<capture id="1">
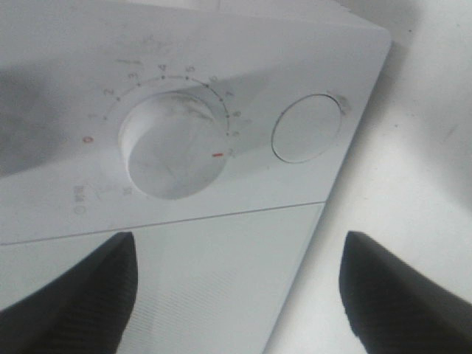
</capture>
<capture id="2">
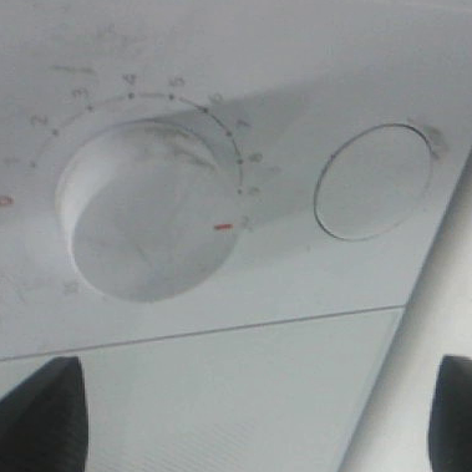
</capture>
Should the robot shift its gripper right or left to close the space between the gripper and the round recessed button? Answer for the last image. Right.
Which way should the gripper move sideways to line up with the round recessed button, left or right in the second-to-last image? Right.
